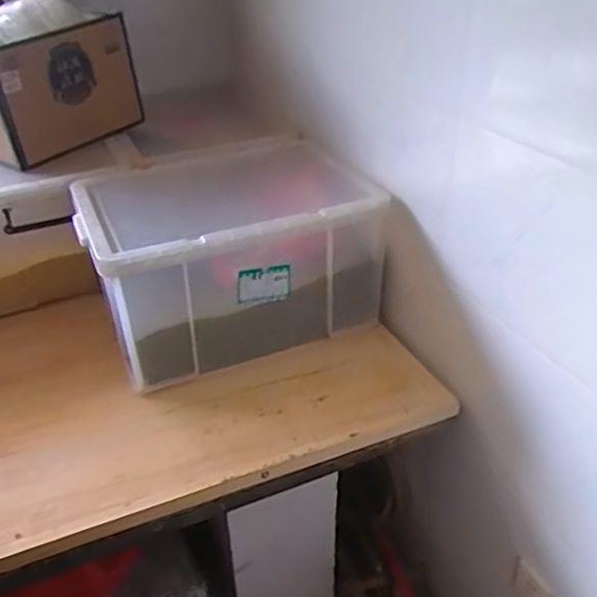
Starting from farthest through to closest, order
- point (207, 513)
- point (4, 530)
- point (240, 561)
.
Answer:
point (240, 561), point (207, 513), point (4, 530)

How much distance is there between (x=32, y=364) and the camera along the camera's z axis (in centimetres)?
132.9

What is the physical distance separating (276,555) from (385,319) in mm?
589

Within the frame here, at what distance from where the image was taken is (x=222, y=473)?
106.5 centimetres

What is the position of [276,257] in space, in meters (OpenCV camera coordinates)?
(-0.044, -0.081, 1.252)

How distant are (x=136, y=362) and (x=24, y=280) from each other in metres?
0.456

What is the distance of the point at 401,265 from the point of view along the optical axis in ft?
4.443

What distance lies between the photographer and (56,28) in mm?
1556

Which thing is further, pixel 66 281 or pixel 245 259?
pixel 66 281

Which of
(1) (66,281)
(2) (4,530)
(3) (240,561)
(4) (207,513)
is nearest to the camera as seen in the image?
(2) (4,530)

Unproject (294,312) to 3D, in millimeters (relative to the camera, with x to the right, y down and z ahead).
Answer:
(-9, 30, 1350)

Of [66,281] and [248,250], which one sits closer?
[248,250]

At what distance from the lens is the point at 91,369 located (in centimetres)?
132.7

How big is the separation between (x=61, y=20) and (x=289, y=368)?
1.066 metres

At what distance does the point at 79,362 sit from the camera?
133.8 centimetres

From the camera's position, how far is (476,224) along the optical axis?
1205mm

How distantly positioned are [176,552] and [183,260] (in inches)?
30.68

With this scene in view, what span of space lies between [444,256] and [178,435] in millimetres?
631

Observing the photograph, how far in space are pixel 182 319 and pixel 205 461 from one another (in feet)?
0.963

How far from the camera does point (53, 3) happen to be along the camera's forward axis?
5.545 ft

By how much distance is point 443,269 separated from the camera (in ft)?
4.269

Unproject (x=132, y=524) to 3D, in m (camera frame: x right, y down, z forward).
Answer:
(-0.267, 0.364, 1.013)

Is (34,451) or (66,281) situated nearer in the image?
(34,451)
